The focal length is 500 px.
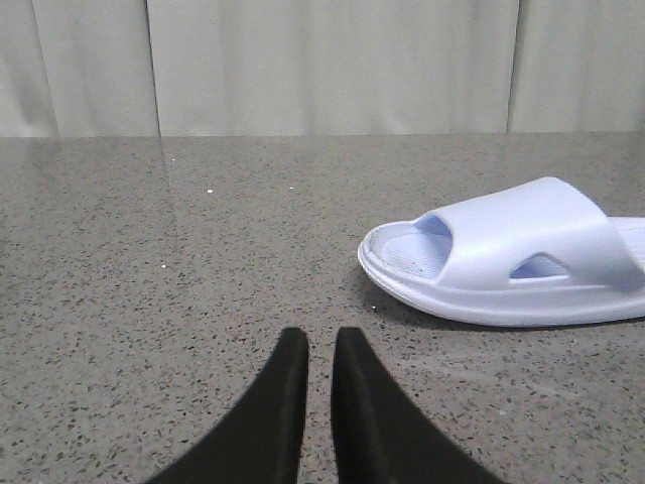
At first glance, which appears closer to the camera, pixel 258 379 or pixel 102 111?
pixel 258 379

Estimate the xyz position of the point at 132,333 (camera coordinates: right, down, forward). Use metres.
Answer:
(-0.099, 0.058, 0.260)

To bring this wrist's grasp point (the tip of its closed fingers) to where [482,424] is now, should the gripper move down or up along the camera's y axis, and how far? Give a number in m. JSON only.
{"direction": "down", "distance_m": 0.050}

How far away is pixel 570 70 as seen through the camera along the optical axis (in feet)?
2.036

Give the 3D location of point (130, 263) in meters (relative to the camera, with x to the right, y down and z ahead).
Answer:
(-0.126, 0.027, 0.327)

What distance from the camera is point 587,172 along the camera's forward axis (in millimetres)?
494

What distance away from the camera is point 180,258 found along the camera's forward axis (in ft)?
1.091

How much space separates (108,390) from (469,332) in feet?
0.580

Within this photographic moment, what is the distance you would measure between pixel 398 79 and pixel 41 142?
433 mm

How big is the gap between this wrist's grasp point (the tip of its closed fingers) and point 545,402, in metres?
0.146

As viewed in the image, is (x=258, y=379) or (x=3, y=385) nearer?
(x=258, y=379)

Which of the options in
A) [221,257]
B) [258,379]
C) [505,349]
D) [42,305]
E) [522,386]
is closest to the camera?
[258,379]

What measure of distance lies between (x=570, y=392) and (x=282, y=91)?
1.574 ft

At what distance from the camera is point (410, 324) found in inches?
10.50

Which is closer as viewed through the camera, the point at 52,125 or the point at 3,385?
the point at 3,385

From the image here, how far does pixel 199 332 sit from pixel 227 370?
3.5 cm

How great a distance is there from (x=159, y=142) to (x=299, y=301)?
15.13 inches

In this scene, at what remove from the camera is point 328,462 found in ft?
0.618

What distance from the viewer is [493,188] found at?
0.456m

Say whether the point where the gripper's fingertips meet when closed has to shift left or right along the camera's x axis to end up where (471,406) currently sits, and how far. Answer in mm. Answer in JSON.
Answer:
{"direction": "right", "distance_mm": 64}

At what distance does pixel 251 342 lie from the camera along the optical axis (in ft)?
0.829

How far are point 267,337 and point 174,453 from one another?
7.6 centimetres

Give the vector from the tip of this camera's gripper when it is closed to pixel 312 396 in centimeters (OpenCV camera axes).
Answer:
(-0.4, 4.4, 10.3)

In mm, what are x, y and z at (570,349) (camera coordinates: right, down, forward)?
(123, 63, 249)

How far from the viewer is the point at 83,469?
18.6 centimetres

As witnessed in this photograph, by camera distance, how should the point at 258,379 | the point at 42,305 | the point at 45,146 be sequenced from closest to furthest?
the point at 258,379 → the point at 42,305 → the point at 45,146

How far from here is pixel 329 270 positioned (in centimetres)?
31.9
